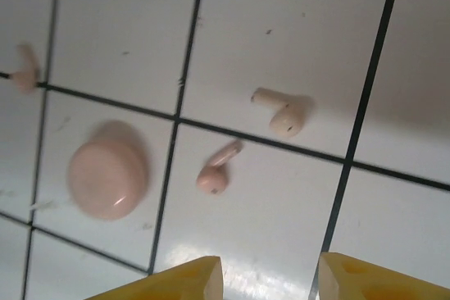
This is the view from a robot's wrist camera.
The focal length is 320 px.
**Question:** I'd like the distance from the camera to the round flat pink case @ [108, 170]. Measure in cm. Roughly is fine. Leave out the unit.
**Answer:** 18

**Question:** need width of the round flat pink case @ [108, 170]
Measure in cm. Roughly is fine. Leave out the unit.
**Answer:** 5

